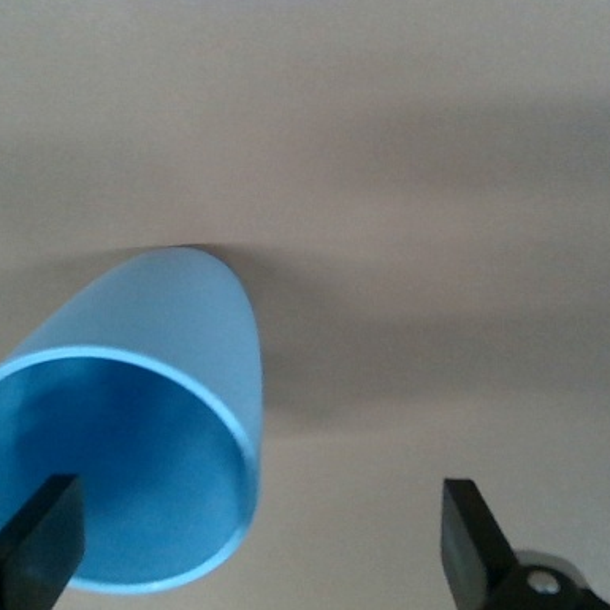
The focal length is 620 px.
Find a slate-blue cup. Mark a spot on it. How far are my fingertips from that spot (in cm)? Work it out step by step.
Where the fingertips would meet: at (267, 493), depth ~ 16.4 cm
Slate-blue cup: at (133, 393), depth ~ 23.6 cm
Forward = object depth - fingertip depth = 23.6 - 16.4 = 7.2 cm
Right of the fingertips ~ -5.6 cm
Down from the fingertips ~ -1.2 cm
Total distance = sqrt(forward**2 + right**2 + down**2) = sqrt(7.2**2 + (-5.6)**2 + (-1.2)**2) = 9.2 cm
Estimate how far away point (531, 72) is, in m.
0.22
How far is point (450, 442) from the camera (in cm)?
27.8
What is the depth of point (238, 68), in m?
0.22
